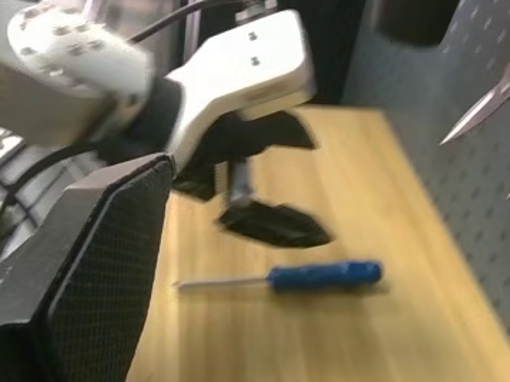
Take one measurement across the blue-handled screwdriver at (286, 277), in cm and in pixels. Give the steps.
Actual size ~ 14.7 cm
Endpoints: (179, 283), (381, 272)
Size in pixels = sqrt((381 - 179)**2 + (283 - 272)**2) = 202 px
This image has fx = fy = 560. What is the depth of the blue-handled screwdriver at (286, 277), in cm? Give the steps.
Distance from the camera = focal length * actual size / size in pixels = 560 * 14.7 / 202 = 40.8 cm
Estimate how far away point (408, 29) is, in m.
0.415
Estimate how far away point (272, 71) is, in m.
0.267
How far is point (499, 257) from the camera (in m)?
0.409
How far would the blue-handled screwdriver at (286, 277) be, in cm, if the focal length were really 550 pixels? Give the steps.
Distance from the camera = focal length * actual size / size in pixels = 550 * 14.7 / 202 = 40.0 cm
